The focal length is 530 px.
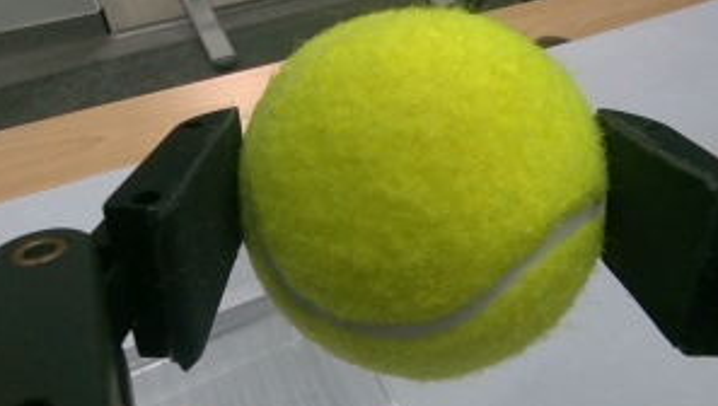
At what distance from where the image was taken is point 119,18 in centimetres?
173.6

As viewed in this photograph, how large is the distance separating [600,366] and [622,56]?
0.306 meters

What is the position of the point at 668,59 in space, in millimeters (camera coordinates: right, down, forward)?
(277, -129, 453)

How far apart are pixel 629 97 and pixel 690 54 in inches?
4.29

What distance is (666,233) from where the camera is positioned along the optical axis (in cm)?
7.7

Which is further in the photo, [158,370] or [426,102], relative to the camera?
[158,370]

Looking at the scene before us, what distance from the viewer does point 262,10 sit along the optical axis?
5.979 feet

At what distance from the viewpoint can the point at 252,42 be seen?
5.550 feet

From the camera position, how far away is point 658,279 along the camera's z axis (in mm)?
79

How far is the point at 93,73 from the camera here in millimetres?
1536

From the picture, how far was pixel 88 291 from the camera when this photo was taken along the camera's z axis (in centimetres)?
6.3

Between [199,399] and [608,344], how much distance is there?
0.206 metres

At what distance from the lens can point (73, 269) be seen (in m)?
0.066

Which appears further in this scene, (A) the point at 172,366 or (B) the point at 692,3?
(B) the point at 692,3

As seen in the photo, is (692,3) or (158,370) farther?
(692,3)

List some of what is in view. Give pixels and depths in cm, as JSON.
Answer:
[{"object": "yellow tennis ball", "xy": [424, 189], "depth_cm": 6.4}]

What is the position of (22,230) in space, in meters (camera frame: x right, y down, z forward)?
(-0.195, 0.016, 0.313)
